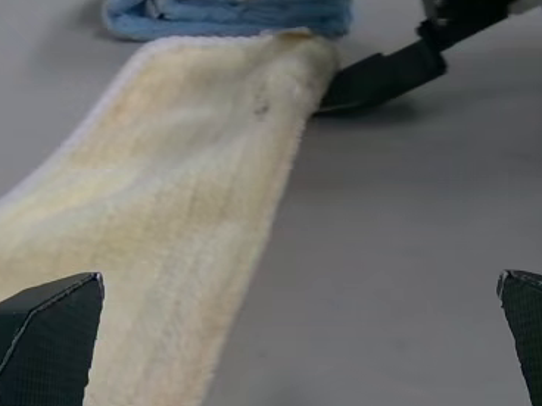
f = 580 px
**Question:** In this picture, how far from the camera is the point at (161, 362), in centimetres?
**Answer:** 17.2 centimetres

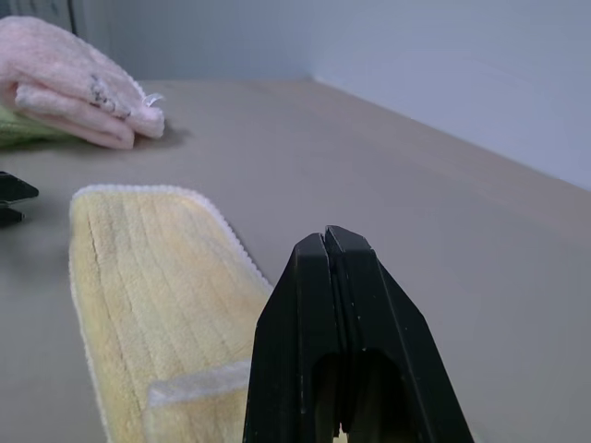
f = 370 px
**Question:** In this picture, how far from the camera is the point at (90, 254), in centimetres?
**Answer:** 24.4 centimetres

